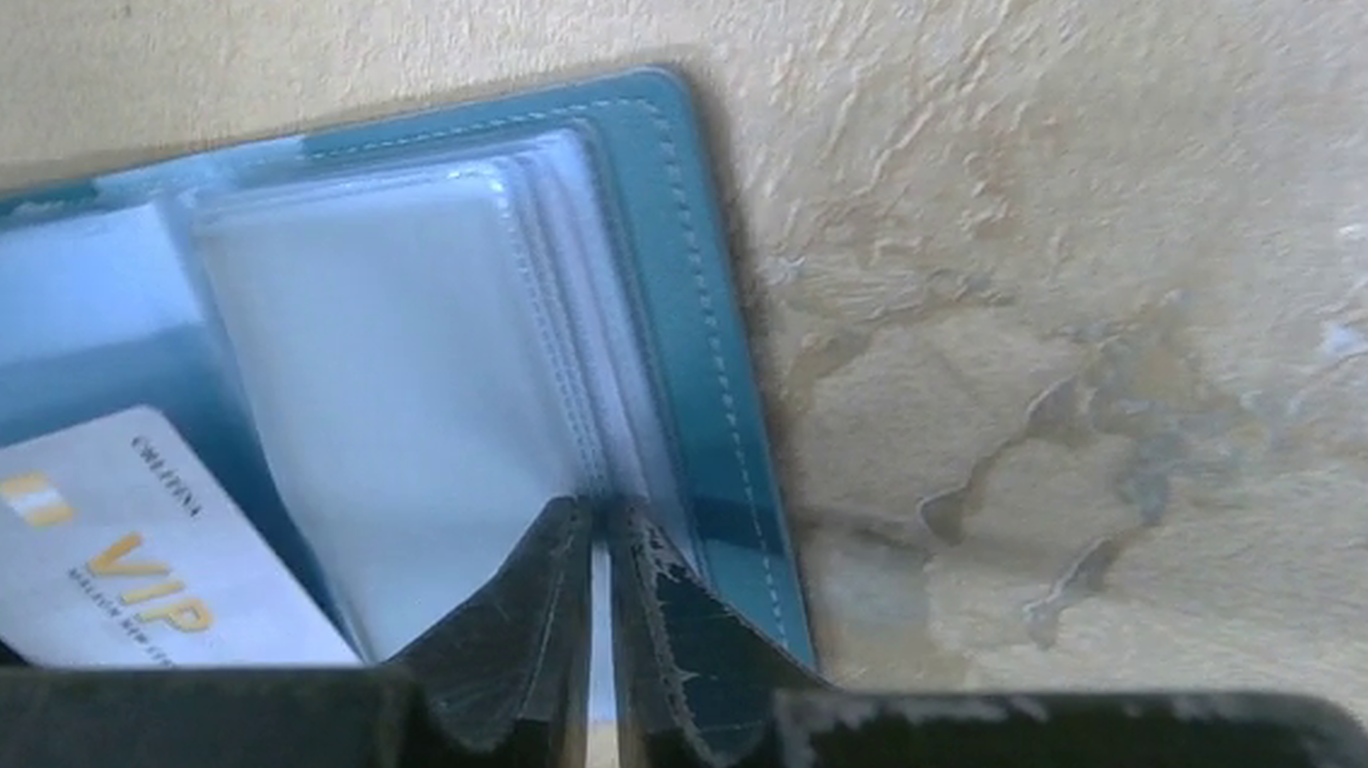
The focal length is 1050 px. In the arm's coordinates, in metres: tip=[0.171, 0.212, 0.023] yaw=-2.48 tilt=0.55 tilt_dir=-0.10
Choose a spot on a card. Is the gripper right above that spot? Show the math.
Card: at (78, 527)
Going straight down, the gripper lands at: (605, 527)
Error right in the image ≈ -0.083 m
Error up in the image ≈ -0.011 m
Image right, in the arm's axes = (cos(yaw), sin(yaw)) = (cos(-2.48), sin(-2.48)) = (-0.789, -0.614)
Image up, in the arm's axes = (-sin(yaw), cos(yaw)) = (0.614, -0.789)
Move = error right · image right + error up · image up = -0.083 · (-0.789, -0.614) + (-0.011) · (0.614, -0.789) = (0.059, 0.060) m
Target = tip + move = (0.171, 0.212) + (0.059, 0.060) = (0.230, 0.272) m
Length of the move = √(0.059² + 0.060²) = 0.084 m
Lined up (within 0.02 m)? 0.084 ≥ 0.02, so no
